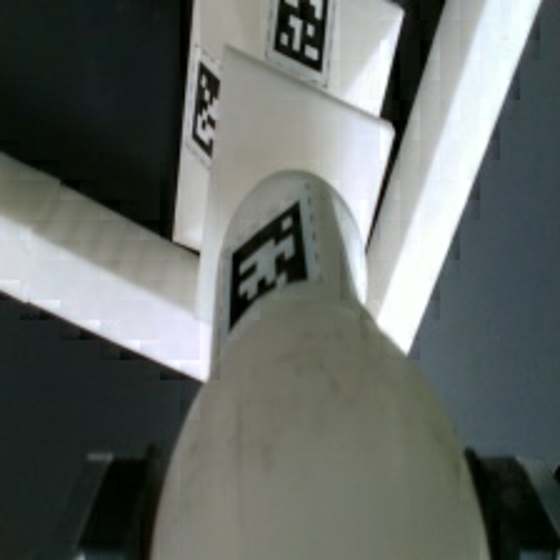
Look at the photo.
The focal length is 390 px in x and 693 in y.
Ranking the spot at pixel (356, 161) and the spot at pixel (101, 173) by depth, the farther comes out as the spot at pixel (101, 173).
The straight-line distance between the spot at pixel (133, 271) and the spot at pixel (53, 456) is 111 millimeters.
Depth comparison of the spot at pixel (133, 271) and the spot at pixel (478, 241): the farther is the spot at pixel (478, 241).
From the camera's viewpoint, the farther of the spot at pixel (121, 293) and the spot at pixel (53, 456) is the spot at pixel (53, 456).
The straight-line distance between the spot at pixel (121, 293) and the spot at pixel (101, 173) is 38 millimeters.
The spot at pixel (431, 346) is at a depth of 233 millimeters.
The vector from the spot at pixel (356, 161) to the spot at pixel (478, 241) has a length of 118 millimeters.
